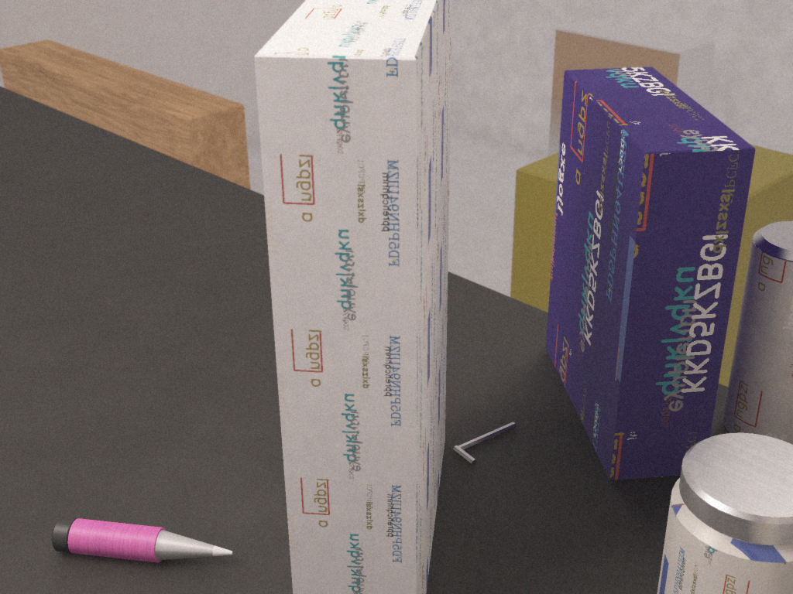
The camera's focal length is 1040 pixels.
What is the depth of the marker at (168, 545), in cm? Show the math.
True span ≈ 9.6 cm
Edge pixels: (52, 532), (232, 553)
Apparent span = √((232 − 52)² + (553 − 532)²) = 181 px
Depth = focal length × true span ÷ apparent span = 1040 × 9.6 ÷ 181 = 55.2 cm
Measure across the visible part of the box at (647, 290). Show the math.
True span ≈ 24.1 cm
Edge pixels: (635, 478), (662, 75)
Apparent span = √((662 − 635)² + (478 − 75)²) = 404 px
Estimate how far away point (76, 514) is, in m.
0.584
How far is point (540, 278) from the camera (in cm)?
179.7
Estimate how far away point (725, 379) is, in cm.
180.5
